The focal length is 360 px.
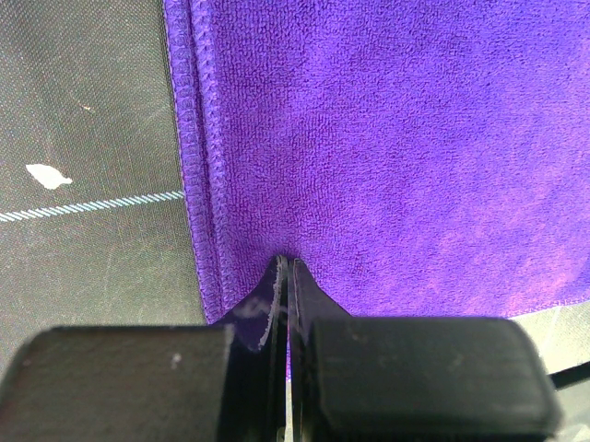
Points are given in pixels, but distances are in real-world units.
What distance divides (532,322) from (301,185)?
7.58 inches

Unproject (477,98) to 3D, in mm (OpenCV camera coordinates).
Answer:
(70, -48, 139)

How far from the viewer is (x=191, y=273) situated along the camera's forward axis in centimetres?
14.3

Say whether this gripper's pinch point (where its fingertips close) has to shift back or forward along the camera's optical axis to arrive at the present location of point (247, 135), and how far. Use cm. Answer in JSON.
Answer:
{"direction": "back", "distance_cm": 2.7}

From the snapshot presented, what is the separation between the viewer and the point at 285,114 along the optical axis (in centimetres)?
12.3

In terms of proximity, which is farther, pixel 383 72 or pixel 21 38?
pixel 383 72

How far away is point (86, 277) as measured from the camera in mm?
131

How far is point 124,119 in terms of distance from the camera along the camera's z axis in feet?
0.369

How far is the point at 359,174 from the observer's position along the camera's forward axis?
14.0cm

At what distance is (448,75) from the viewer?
13.2 centimetres

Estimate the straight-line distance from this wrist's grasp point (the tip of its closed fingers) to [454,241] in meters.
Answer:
0.081

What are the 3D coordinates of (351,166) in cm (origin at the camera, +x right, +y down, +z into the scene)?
(2.1, -2.2, 13.8)

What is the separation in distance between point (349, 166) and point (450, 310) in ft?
0.351

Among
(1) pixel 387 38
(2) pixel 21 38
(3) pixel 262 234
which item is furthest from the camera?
(3) pixel 262 234

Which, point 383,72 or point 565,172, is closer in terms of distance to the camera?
point 383,72

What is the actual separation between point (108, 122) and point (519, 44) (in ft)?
0.484

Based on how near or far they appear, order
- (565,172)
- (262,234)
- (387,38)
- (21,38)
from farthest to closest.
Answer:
(565,172), (262,234), (387,38), (21,38)

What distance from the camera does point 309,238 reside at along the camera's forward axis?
148 millimetres

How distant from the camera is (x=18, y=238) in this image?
11.8 centimetres

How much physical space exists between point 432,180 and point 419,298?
64mm

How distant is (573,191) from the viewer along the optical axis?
0.575 feet

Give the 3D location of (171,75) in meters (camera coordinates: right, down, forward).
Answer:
(-0.038, -0.045, 0.109)

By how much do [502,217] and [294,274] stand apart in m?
0.113

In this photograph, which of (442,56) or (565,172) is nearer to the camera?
(442,56)

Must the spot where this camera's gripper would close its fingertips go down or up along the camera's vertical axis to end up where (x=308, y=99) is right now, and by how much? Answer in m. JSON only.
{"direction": "up", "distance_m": 0.060}

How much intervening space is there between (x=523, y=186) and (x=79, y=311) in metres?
0.195

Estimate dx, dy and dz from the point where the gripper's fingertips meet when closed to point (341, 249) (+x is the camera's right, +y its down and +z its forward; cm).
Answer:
(2.3, -0.7, 0.5)
